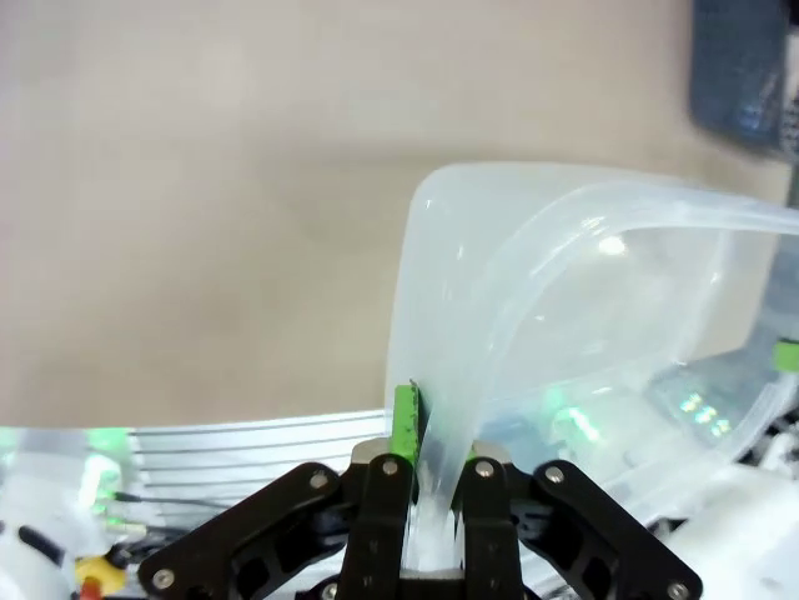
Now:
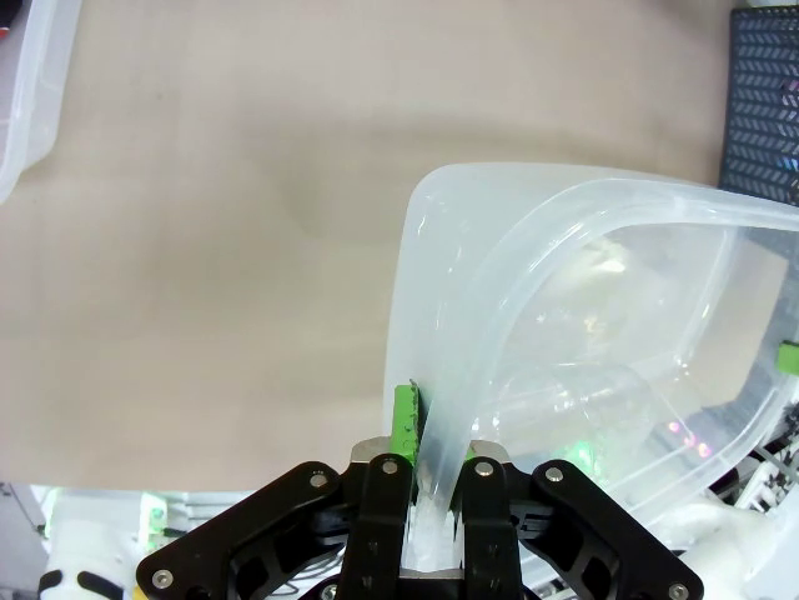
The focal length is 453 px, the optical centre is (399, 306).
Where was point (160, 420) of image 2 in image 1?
[76, 343]
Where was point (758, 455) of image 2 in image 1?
[772, 429]
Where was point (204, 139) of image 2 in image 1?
[112, 44]
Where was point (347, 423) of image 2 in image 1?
[271, 346]
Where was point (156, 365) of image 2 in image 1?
[69, 279]
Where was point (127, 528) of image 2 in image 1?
[69, 484]
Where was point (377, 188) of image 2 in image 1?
[282, 75]
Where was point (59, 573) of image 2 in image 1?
[2, 524]
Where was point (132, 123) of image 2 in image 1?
[52, 38]
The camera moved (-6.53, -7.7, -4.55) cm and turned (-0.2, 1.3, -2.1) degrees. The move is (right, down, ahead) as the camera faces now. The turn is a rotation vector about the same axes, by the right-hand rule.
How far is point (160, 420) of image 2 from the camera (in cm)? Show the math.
In image 1: (76, 343)
Lens distortion: too large to triangulate
Depth by eye ≈ 33.7 cm
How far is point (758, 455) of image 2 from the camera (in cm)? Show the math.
In image 1: (772, 429)
Lens distortion: too large to triangulate
Depth by eye ≈ 123.8 cm
